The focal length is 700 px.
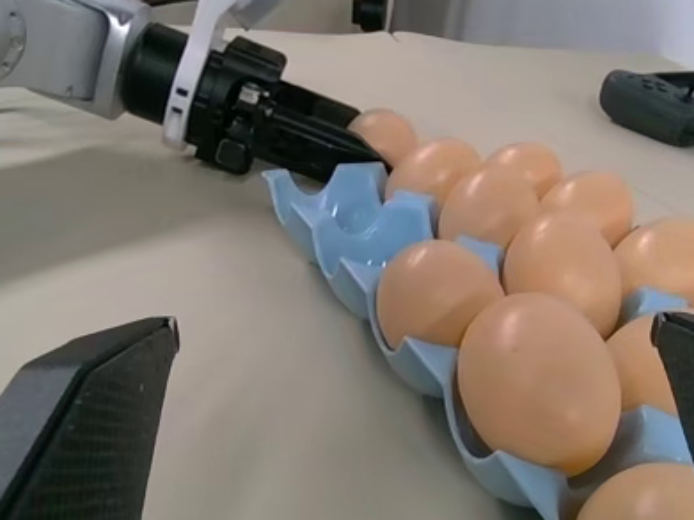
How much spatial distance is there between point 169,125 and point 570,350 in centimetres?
24.0

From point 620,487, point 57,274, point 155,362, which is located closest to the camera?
point 155,362

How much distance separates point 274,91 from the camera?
35.6cm

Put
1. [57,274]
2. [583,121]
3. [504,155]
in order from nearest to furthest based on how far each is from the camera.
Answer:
[57,274] → [504,155] → [583,121]

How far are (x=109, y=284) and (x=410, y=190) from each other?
13.0cm

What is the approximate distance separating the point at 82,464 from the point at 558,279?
194 millimetres

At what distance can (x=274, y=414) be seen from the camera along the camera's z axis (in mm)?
221

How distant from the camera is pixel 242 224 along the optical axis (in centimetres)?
33.1

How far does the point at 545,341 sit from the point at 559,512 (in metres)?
0.04

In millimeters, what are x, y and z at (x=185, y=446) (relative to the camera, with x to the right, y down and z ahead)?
(-47, 54, 204)

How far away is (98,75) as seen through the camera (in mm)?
353

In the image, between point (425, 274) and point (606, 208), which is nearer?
point (425, 274)

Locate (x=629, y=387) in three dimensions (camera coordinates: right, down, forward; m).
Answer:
(0.084, 0.038, 0.203)

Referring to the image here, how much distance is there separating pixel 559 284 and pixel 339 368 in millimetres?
82

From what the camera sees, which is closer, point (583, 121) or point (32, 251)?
point (32, 251)

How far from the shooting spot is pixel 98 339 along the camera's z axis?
8.5cm

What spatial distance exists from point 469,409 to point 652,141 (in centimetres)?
46.4

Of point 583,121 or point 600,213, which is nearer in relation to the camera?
point 600,213

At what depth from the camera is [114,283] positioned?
0.904 ft

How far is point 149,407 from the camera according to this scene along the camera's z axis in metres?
0.09

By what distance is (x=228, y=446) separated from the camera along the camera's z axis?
206 mm

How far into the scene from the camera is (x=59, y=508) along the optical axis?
66 mm

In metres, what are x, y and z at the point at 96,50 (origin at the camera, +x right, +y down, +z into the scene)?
(-0.121, -0.101, 0.346)
